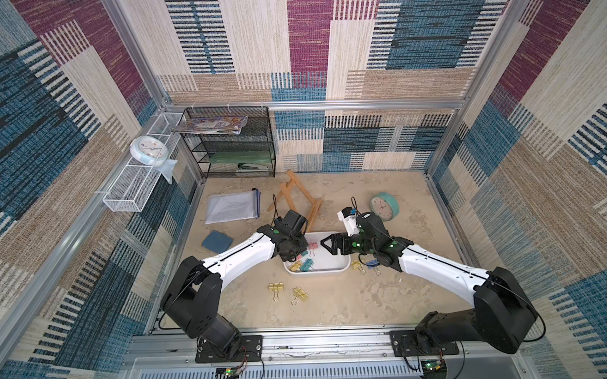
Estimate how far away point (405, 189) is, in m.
1.160
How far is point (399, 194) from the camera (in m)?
1.133
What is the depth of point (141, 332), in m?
0.815
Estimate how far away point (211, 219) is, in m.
1.053
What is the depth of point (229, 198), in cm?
113.5
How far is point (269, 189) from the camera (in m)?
1.162
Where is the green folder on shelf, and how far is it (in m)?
(254, 157), 1.024 m
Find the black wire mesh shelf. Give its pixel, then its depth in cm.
(250, 152), 115.0 cm
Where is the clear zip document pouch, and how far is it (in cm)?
(245, 205), 108.9 cm
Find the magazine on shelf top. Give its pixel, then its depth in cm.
(207, 125), 89.1 cm
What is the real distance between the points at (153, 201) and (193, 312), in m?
0.618
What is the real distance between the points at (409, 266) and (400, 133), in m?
0.714
